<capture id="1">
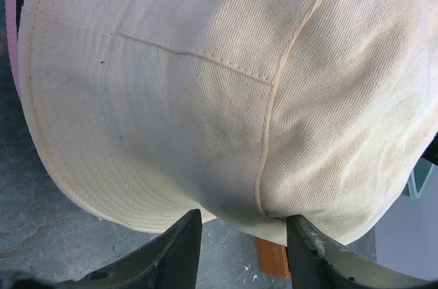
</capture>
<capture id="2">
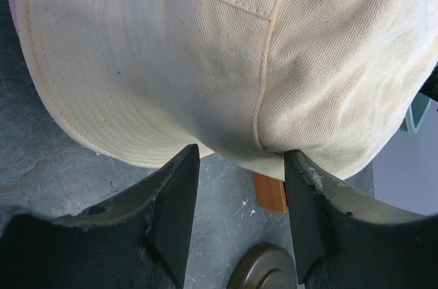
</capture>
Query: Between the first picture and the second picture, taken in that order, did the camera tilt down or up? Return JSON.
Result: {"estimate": "down"}
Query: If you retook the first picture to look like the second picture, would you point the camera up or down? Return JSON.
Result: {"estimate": "down"}
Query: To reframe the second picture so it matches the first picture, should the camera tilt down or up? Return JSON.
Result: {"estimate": "up"}
